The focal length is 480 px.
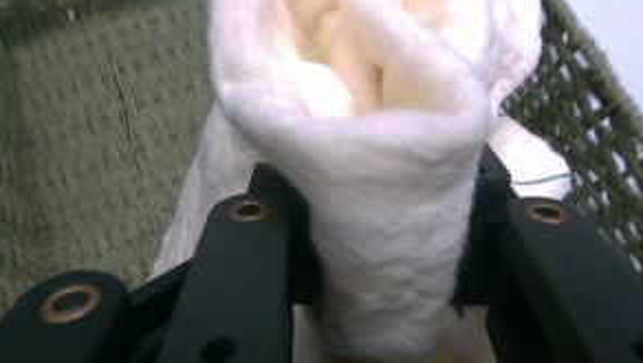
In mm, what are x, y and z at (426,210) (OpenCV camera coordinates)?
(16, 4, 73)

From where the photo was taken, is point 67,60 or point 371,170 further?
point 67,60

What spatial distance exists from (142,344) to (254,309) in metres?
0.020

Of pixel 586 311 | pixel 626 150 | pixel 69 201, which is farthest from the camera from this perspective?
pixel 69 201

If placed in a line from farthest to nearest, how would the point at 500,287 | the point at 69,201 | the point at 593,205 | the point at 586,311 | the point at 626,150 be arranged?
the point at 69,201 > the point at 593,205 > the point at 626,150 > the point at 500,287 > the point at 586,311

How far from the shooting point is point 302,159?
0.071m

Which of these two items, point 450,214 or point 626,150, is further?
point 626,150

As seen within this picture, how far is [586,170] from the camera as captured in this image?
0.202 metres

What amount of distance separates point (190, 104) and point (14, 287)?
13.4 cm

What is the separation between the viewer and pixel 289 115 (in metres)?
0.071

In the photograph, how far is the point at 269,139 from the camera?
0.072m

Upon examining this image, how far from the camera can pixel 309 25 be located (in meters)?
0.085

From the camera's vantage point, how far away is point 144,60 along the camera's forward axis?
30.8cm

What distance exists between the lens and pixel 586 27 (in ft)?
1.007

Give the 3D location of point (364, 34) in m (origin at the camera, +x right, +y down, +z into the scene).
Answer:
(0.007, -0.025, 0.078)

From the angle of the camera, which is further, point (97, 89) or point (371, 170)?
point (97, 89)

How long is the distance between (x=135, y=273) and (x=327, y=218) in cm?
22.8

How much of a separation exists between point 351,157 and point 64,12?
32.6 cm

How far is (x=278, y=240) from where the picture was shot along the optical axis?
7.2 cm

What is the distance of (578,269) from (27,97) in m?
0.331

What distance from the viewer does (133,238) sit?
279 mm

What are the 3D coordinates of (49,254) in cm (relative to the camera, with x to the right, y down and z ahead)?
(-15.2, 4.0, 27.6)

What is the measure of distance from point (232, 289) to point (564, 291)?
1.66 inches
